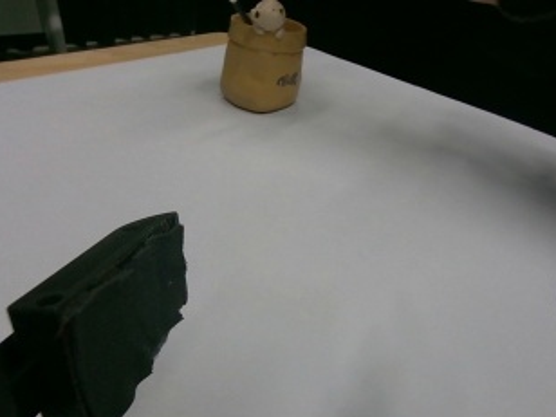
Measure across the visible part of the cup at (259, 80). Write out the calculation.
True size ≈ 7.3 cm
Edge pixels: (255, 112), (267, 34)
Size in pixels = sqrt((267 - 255)^2 + (112 - 34)^2) = 79 px
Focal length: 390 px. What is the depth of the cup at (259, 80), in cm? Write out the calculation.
Depth = focal length * true size / size in pixels = 390 * 7.3 / 79 = 36.0 cm
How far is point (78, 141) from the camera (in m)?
0.292
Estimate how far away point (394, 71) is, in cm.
67.2
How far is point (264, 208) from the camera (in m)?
0.274
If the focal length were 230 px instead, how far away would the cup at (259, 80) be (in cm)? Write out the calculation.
Depth = focal length * true size / size in pixels = 230 * 7.3 / 79 = 21.3 cm
